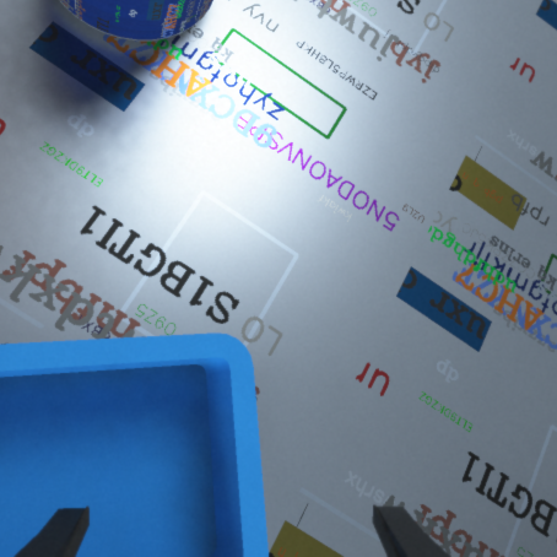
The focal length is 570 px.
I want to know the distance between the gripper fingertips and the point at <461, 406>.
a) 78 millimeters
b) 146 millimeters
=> b
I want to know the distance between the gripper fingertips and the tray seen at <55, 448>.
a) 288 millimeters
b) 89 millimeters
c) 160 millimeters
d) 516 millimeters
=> b
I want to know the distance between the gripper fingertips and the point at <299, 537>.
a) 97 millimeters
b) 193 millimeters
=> a
